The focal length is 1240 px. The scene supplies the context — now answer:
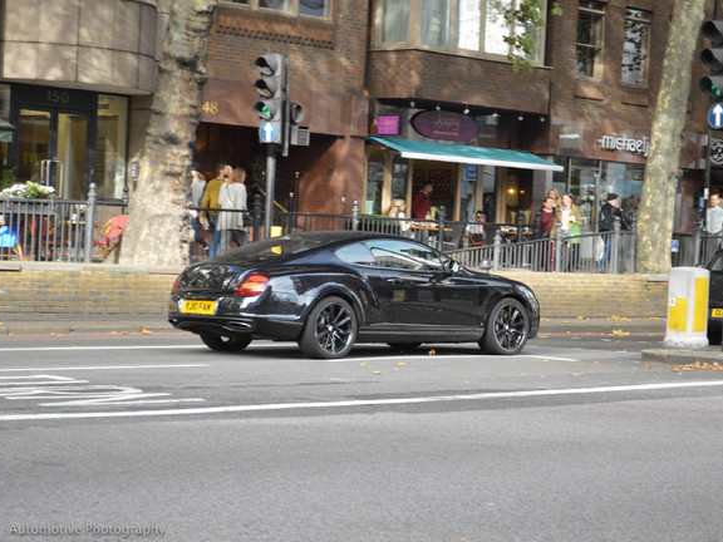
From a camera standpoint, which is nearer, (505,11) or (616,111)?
(505,11)

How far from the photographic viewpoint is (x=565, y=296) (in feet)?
73.9

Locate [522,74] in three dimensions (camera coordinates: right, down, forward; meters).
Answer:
(3.82, -4.65, 29.40)

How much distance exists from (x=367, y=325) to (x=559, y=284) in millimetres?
9784

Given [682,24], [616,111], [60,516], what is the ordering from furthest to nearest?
[616,111]
[682,24]
[60,516]

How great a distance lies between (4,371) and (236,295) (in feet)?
8.88

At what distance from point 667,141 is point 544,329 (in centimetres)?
674

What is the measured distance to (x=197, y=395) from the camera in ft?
31.1

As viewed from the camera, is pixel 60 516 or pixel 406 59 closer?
pixel 60 516

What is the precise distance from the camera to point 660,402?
33.5 ft

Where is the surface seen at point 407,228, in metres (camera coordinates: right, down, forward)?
(0.85, -0.78, 22.93)

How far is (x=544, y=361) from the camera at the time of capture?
45.2 ft

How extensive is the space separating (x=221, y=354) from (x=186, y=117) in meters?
6.05

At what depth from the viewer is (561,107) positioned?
102ft

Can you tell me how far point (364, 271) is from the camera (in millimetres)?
13430

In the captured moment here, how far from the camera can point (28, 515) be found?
5378mm

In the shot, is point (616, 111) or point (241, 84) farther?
point (616, 111)

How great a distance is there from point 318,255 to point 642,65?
22.2 meters

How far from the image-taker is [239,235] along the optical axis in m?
19.2

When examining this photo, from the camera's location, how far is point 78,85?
23.9 m

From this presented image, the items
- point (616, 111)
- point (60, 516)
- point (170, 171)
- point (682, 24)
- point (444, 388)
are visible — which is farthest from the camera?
point (616, 111)

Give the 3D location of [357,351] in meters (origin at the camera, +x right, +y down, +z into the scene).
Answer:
(-0.05, 0.94, 14.45)

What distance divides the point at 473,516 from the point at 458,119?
24.3m
